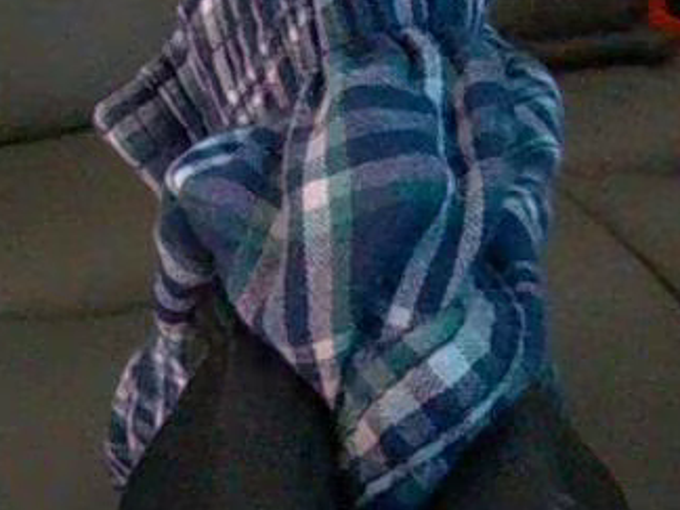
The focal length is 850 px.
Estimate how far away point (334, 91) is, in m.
0.081
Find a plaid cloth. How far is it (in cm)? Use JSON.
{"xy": [332, 126], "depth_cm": 7.6}
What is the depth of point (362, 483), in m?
0.064
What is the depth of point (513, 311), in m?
0.072
